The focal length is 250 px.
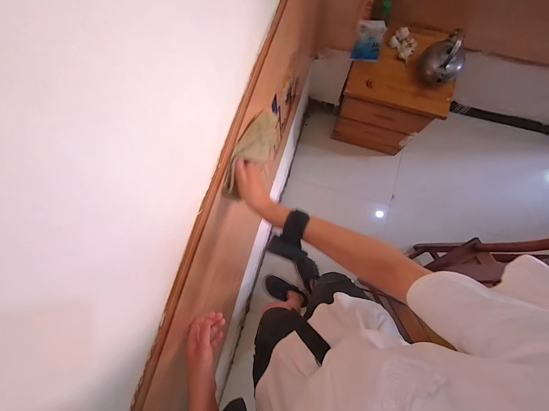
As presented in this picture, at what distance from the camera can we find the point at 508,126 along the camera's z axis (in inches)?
63.11

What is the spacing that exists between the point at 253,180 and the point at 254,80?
0.574 ft

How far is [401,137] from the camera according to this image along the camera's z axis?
4.420 feet

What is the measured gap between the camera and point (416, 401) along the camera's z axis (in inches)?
7.70

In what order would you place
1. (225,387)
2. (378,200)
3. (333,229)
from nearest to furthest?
1. (333,229)
2. (225,387)
3. (378,200)

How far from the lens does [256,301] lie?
1396mm

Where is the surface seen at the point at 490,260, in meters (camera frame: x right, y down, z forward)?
(0.804, 0.205, 0.919)

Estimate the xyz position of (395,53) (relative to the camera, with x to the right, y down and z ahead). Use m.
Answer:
(0.541, -0.679, 1.099)

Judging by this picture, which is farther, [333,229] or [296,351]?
[296,351]

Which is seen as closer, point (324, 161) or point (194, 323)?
point (194, 323)

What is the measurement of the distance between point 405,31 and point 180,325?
4.548 feet

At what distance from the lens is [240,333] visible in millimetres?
1319

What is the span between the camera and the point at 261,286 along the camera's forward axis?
1373 mm

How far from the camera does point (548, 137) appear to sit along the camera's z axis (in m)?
1.533

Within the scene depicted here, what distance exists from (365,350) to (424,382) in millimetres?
94

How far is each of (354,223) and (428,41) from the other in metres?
1.113

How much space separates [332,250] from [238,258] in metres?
0.579

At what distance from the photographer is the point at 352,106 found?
1.275 m

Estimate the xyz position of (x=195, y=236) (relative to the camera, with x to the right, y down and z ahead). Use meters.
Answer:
(-0.122, 0.048, 0.378)

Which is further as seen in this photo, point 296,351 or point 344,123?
point 344,123

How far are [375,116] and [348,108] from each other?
0.142 metres

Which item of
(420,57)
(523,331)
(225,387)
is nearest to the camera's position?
(523,331)

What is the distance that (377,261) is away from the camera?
35.9 cm
